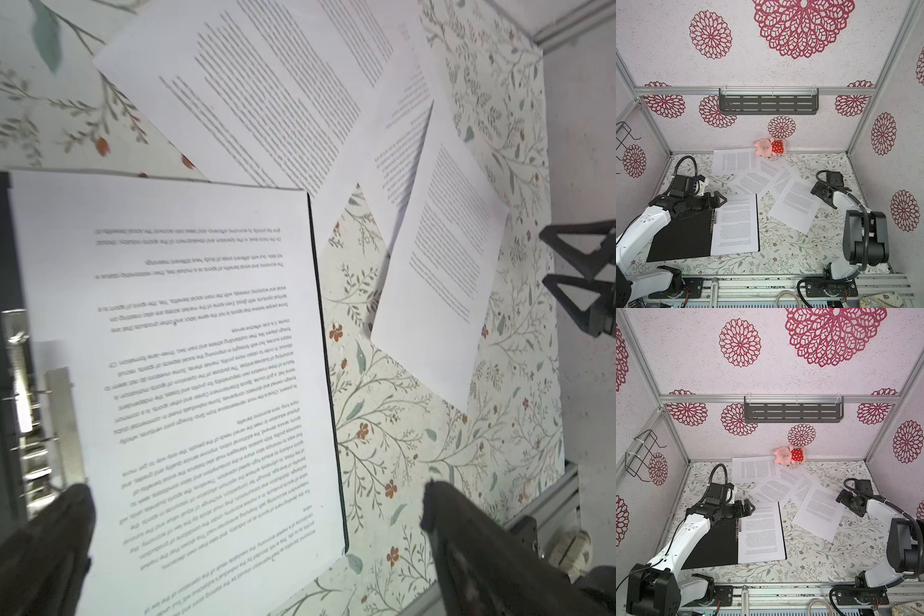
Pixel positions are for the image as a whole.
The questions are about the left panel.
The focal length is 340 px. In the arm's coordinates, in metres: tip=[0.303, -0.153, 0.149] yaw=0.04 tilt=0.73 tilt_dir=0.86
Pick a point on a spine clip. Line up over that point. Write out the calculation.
Spine clip: at (36, 405)
Going straight down, the gripper lands at: (138, 401)
Offset right in the image ≈ -0.054 m
Offset up in the image ≈ 0.004 m
Image right, in the arm's axes = (cos(yaw), sin(yaw)) = (cos(0.04), sin(0.04)) = (0.999, 0.040)
Image up, in the arm's axes = (-sin(yaw), cos(yaw)) = (-0.040, 0.999)
Move = offset right · image right + offset up · image up = -0.054 · (0.999, 0.040) + 0.004 · (-0.040, 0.999) = (-0.054, 0.002) m
Goal = tip + move = (0.303, -0.153) + (-0.054, 0.002) = (0.249, -0.151) m
Length of the move = √((-0.054)² + 0.002²) = 0.054 m
Lined up already (within 0.02 m)? 0.054 ≥ 0.02, so no
